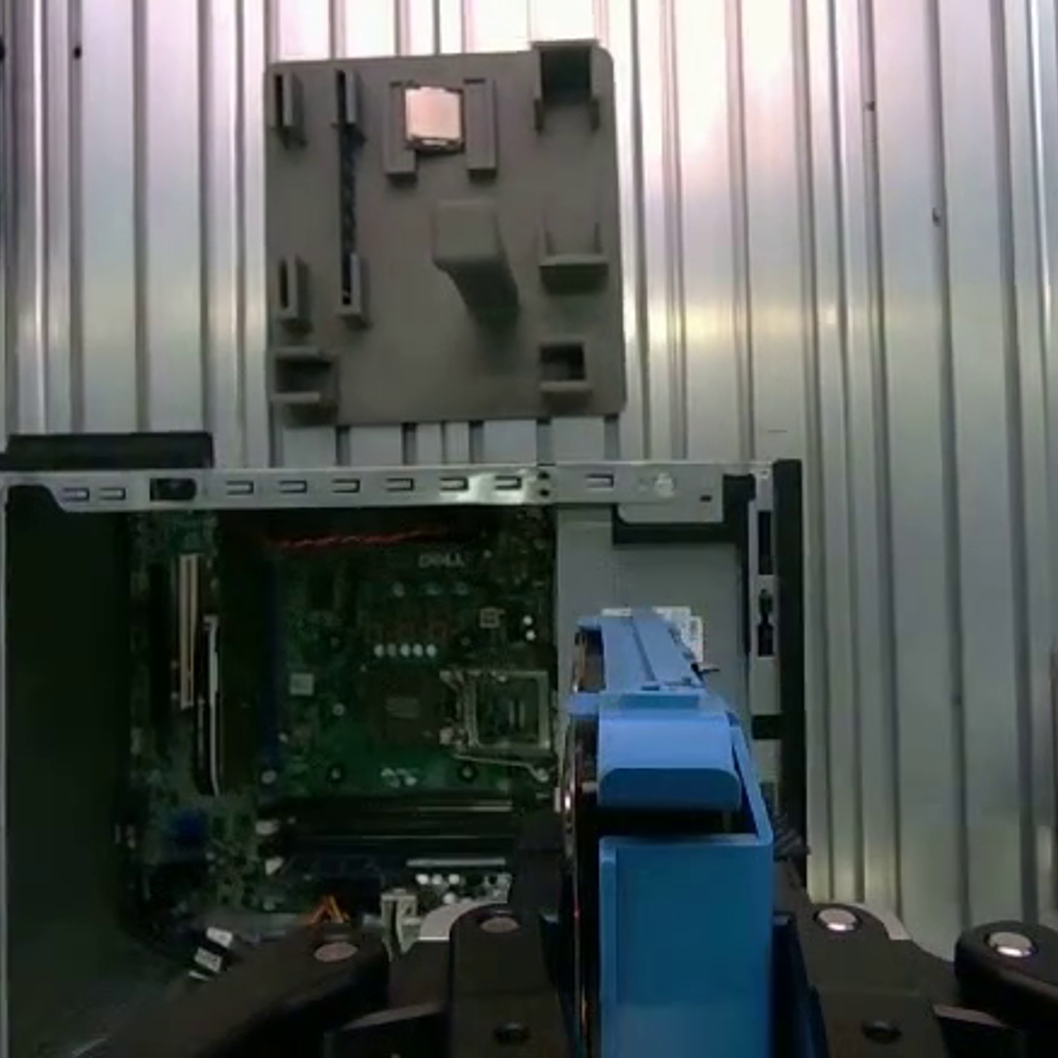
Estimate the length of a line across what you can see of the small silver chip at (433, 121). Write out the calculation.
Actual size ≈ 3.7 cm
Edge pixels: (433, 88), (433, 150)
Apparent size = 150 − 88 = 62 px
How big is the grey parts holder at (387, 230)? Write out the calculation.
Actual size ≈ 21.7 cm
Edge pixels: (435, 56), (450, 418)
Apparent size = √((450 − 435)² + (418 − 56)²) = 362 px
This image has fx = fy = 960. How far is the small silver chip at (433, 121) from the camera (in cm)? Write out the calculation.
Depth = focal length × actual size ÷ apparent size = 960 × 3.7 ÷ 62 = 57.3 cm
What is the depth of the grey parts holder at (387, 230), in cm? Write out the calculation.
Depth = focal length × actual size ÷ apparent size = 960 × 21.7 ÷ 362 = 57.5 cm
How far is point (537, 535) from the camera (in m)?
0.546
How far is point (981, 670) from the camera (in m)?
0.565
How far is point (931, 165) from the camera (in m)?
0.575
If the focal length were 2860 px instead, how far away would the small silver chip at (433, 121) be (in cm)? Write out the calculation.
Depth = focal length × actual size ÷ apparent size = 2860 × 3.7 ÷ 62 = 170.7 cm
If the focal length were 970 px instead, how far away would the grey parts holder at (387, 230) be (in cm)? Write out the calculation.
Depth = focal length × actual size ÷ apparent size = 970 × 21.7 ÷ 362 = 58.1 cm
